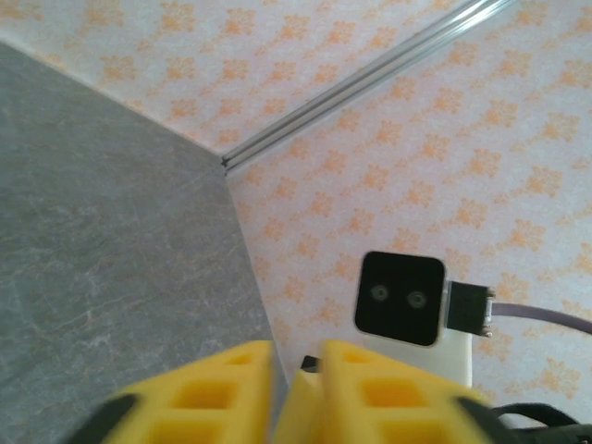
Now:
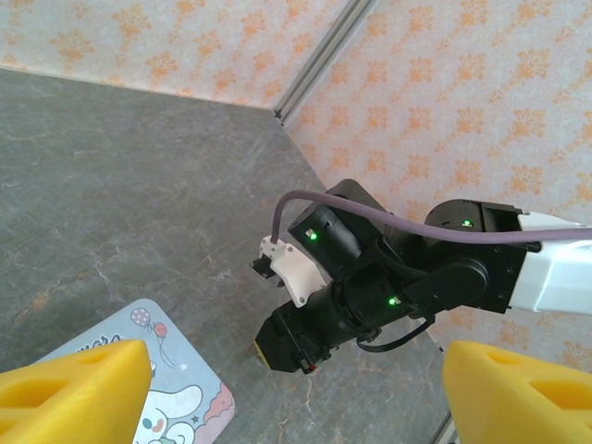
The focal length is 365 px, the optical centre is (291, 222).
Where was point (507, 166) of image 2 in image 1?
hidden
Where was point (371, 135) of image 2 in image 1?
[310, 219]
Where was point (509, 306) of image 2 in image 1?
moved
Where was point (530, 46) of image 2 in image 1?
[473, 197]
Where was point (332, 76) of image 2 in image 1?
[291, 148]
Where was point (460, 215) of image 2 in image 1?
moved
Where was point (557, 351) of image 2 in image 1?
out of view
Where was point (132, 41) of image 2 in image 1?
[94, 30]
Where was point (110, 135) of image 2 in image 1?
[18, 122]
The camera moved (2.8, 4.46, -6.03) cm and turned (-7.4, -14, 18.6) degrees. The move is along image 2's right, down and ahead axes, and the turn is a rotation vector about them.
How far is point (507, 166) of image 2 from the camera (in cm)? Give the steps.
Match in image 1: hidden, so can't triangulate
Depth: about 63.7 cm
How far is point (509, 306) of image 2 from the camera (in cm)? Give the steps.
Match in image 1: it moved, so can't triangulate
Depth: about 25.5 cm
